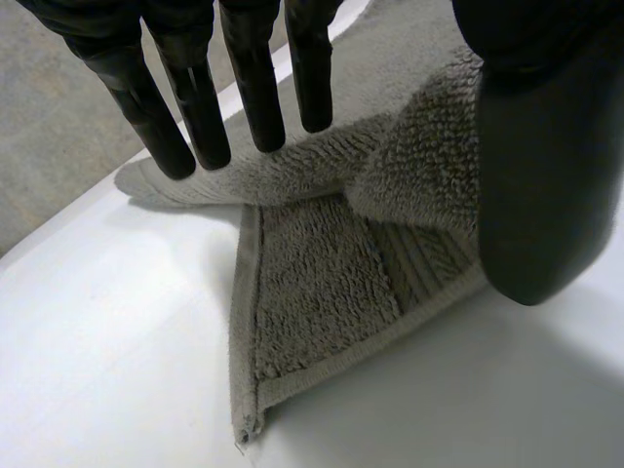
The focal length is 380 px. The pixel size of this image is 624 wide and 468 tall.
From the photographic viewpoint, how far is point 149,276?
0.245 metres

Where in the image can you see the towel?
(322, 284)

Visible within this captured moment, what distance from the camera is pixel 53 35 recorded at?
0.551 meters

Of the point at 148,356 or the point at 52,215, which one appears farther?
the point at 52,215

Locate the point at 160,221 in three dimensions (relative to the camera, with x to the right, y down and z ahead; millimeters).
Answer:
(-122, -12, 307)

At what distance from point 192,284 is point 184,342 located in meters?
0.040

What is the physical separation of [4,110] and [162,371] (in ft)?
1.952

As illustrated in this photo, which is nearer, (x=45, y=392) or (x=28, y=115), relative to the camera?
(x=45, y=392)

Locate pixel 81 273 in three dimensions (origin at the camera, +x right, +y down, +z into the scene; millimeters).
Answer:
(-193, 30, 317)

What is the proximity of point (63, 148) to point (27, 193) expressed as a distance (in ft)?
0.302

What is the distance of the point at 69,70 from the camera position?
0.572m

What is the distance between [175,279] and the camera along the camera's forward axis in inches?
8.89

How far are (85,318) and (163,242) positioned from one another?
2.74 inches

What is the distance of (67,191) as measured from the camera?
0.627 meters

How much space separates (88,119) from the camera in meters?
0.604

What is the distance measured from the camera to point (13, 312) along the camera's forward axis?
0.338m

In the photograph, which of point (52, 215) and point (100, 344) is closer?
point (100, 344)

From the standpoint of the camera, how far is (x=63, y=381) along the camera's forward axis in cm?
20.7
